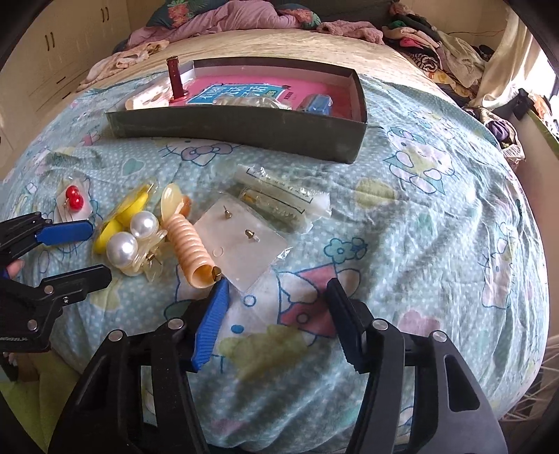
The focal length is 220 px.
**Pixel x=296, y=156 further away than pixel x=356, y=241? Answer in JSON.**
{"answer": true}

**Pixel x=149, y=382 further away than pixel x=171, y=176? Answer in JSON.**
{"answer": false}

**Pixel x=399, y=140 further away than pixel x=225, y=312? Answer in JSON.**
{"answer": true}

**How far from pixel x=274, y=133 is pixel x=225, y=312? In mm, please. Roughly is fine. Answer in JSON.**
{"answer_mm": 140}

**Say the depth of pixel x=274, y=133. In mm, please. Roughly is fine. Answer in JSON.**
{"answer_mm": 167}

